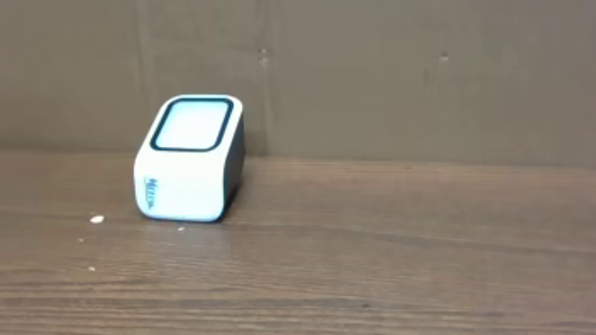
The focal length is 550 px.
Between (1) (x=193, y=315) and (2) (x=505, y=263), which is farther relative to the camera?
(2) (x=505, y=263)

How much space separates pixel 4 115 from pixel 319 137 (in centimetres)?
43.3

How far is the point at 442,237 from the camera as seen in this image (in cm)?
48.7

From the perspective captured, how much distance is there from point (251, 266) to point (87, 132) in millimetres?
373

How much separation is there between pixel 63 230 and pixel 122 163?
16.1cm

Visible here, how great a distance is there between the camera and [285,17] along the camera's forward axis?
1.991 ft

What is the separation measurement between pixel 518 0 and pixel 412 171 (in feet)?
0.65

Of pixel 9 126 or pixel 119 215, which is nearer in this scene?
pixel 119 215

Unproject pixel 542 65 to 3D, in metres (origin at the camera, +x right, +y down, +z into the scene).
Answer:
(0.247, -0.104, 0.582)

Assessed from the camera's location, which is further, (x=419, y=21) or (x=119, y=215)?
(x=419, y=21)

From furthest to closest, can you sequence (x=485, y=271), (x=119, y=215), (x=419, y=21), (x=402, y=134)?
(x=402, y=134) > (x=419, y=21) > (x=119, y=215) > (x=485, y=271)

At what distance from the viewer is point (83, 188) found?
600 mm

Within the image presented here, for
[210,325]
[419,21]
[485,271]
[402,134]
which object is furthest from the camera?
[402,134]

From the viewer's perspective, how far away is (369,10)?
590 millimetres

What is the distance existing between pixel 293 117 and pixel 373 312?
306 mm

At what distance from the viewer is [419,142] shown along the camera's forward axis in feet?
2.09

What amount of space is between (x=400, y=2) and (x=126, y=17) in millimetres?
313

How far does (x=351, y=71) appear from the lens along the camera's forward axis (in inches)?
24.33

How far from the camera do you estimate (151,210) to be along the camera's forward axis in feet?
1.73

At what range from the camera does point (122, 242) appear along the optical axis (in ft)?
1.62

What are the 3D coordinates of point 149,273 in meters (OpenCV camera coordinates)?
(-0.124, 0.088, 0.447)

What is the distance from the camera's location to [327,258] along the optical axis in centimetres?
46.3

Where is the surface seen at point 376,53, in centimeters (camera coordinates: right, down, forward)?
(8.4, -12.3, 60.6)
